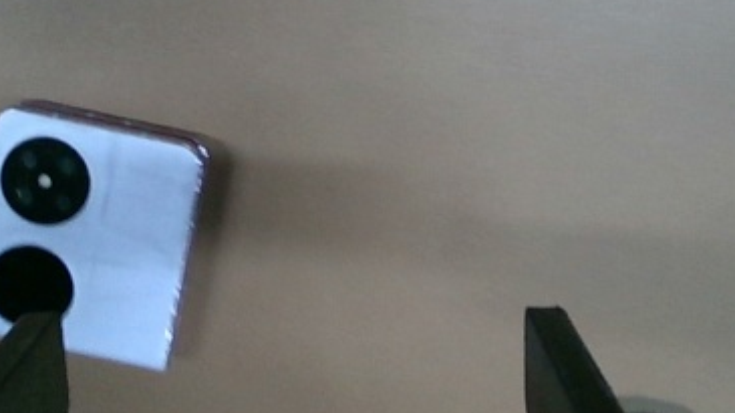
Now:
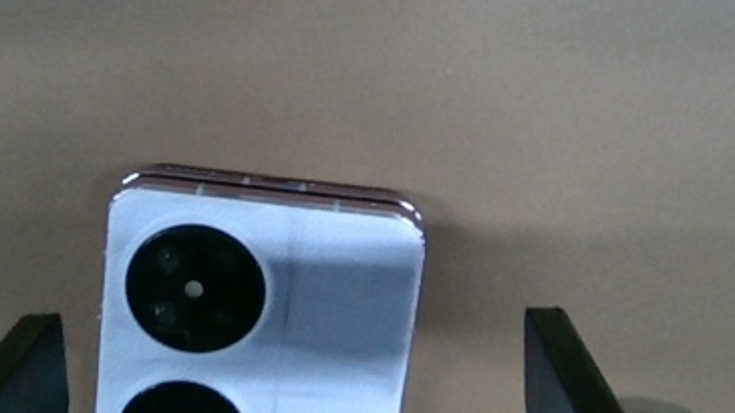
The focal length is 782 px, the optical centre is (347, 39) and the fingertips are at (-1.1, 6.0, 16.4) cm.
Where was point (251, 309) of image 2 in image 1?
[80, 198]
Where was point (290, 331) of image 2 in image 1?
[106, 216]
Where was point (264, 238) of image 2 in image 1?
[93, 151]
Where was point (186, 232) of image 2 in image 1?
[43, 142]
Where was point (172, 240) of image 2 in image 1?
[33, 147]
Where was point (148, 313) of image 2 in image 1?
[13, 195]
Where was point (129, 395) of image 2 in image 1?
out of view
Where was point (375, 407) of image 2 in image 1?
[161, 278]
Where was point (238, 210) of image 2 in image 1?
[78, 131]
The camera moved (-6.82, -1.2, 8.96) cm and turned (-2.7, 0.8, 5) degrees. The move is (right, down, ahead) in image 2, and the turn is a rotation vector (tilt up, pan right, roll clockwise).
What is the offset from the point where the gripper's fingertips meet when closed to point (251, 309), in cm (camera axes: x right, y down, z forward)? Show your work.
Match in image 1: (80, 198)
Lens distortion: small
Without the rotation = (80, 198) rotated by (2.7, -0.8, -5) degrees = (84, 184)
Shift in x = 84 − 251 = -167 px
Pixels from centre = 84 − 347 = -263 px
Depth = (focal length × move right − pixels from centre × move ahead) ÷ shift = (782 × (-6.82) − (-263) × 8.96) ÷ (-167) = (-5333.24 − (-2356.48)) ÷ (-167) = -2976.76 ÷ (-167) = 17.8 cm
Right of the camera = (x − centre x) × depth ÷ focal length = (251 − 347) × 17.8 ÷ 782 = -2.2 cm
Down from the camera = (y − centre y) × depth ÷ focal length = (309 − 39) × 17.8 ÷ 782 = 6.1 cm
Offset = (right, down, depth) − fingertips = (-2.2, 6.1, 17.8) − (-1.1, 6.0, 16.4) = (-1.1, 0.1, 1.4) cm
Between the fingers? maybe
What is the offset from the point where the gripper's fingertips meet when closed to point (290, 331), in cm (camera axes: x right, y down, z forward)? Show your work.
Match in image 1: (106, 216)
Lens distortion: small
Without the rotation = (106, 216) rotated by (2.7, -0.8, -5) degrees = (111, 199)
Shift in x = 111 − 290 = -179 px
Pixels from centre = 111 − 347 = -236 px
Depth = (focal length × move right − pixels from centre × move ahead) ÷ shift = (782 × (-6.82) − (-236) × 8.96) ÷ (-179) = (-5333.24 − (-2114.56)) ÷ (-179) = -3218.68 ÷ (-179) = 18.0 cm
Right of the camera = (x − centre x) × depth ÷ focal length = (290 − 347) × 18.0 ÷ 782 = -1.3 cm
Down from the camera = (y − centre y) × depth ÷ focal length = (331 − 39) × 18.0 ÷ 782 = 6.7 cm
Offset = (right, down, depth) − fingertips = (-1.3, 6.7, 18.0) − (-1.1, 6.0, 16.4) = (-0.2, 0.7, 1.6) cm
Between the fingers? no
